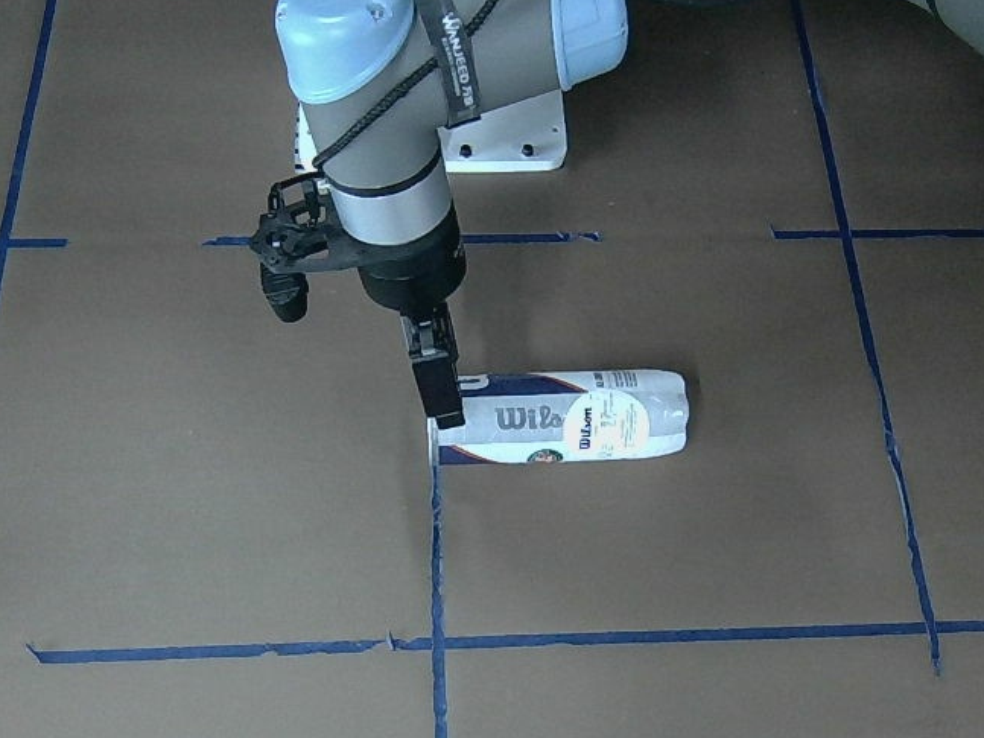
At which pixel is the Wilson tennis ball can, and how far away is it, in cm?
(554, 416), 85.7 cm
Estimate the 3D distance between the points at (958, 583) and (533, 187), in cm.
53.6
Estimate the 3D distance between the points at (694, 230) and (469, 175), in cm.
22.5
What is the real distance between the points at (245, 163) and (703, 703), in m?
0.67
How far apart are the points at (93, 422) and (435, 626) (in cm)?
34.5
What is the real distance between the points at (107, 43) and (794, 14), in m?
0.72
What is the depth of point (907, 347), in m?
0.97
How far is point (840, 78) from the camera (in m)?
1.10
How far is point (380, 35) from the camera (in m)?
0.56
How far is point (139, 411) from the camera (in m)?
0.91
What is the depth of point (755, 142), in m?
1.06
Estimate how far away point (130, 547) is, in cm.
85.2
